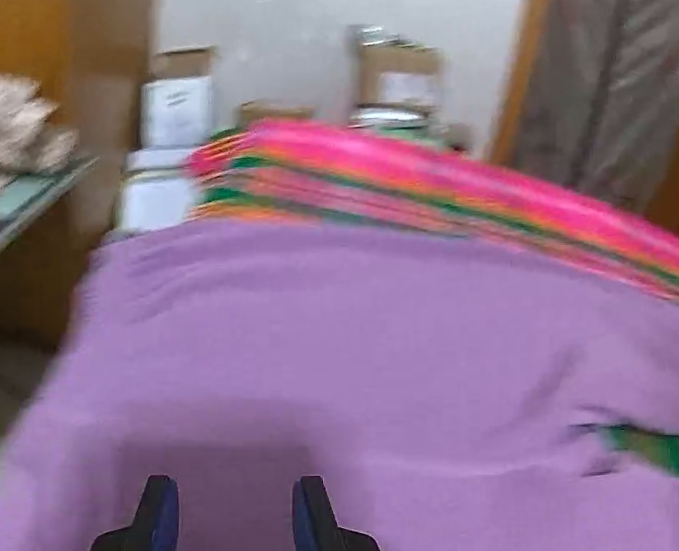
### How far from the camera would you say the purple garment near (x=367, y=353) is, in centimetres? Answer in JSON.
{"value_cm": 23.9}

